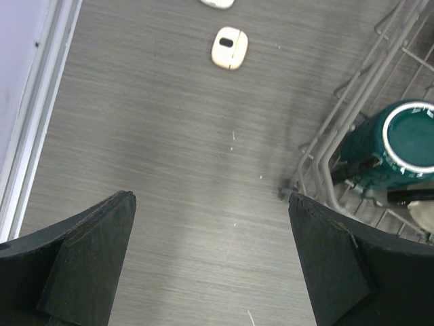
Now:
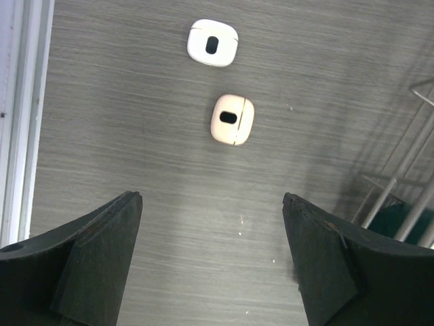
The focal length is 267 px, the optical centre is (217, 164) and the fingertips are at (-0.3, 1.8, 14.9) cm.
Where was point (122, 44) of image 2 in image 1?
out of view
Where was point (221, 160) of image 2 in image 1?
[218, 84]
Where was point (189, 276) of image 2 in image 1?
[184, 185]
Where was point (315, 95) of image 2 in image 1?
[299, 38]
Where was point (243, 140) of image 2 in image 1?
[237, 65]
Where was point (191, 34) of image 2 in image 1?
out of view
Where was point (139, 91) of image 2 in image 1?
[154, 23]
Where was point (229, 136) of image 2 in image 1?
[226, 60]
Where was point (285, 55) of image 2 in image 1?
[276, 6]
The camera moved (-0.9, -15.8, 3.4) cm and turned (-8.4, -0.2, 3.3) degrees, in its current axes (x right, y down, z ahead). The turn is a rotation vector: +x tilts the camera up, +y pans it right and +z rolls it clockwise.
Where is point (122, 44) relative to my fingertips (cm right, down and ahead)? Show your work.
In image 1: out of view, so can't triangulate
Estimated depth ~ 29.5 cm
Right of the camera ~ -10.6 cm
Down from the camera ~ -13.4 cm
Offset = (right, down, depth) - fingertips = (-10.6, -13.4, 29.5) - (-0.3, 1.8, 14.9) = (-10.3, -15.2, 14.6) cm
Between the fingers? no
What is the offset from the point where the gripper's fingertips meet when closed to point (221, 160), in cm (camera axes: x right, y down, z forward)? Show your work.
In image 1: (218, 84)
Lens distortion: small
Corrected for the turn = (218, 84) rotated by (8.4, 0.2, -3.3) degrees = (213, 39)
Shift in y = 39 - 160 = -121 px
Pixels from centre = 39 - 164 = -125 px
Depth = (focal length * move down - pixels from centre * move ahead) / shift = (267 * (-15.8) - (-125) * 3.4) / (-121) = (-4218.6 - (-425)) / (-121) = -3793.6 / (-121) = 31.4 cm
Right of the camera = (x - centre x) * depth / focal length = (221 - 217) * 31.4 / 267 = 0.5 cm
Down from the camera = (y - centre y) * depth / focal length = (160 - 164) * 31.4 / 267 = -0.5 cm
Offset = (right, down, depth) - fingertips = (0.5, -0.5, 31.4) - (-0.3, 1.8, 14.9) = (0.8, -2.3, 16.5) cm
Between the fingers? no
